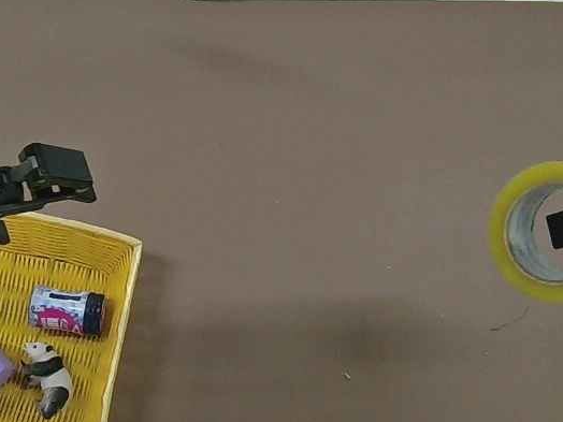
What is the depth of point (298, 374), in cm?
86.5
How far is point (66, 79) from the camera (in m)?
0.92
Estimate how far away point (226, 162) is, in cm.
90.1
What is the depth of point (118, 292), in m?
0.83
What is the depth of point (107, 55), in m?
0.92
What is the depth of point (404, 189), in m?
0.90
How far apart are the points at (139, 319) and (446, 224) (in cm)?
38.9
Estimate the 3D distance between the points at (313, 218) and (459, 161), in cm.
19.4
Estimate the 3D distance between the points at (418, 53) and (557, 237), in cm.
44.8
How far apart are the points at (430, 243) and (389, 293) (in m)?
0.08
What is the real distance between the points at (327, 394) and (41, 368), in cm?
32.9
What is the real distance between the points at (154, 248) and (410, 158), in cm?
33.3
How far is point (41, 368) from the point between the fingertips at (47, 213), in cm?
24.6
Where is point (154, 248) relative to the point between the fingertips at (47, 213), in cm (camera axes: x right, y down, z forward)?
7.0, 2.0, 24.6
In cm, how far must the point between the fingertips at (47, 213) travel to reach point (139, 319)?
26.4
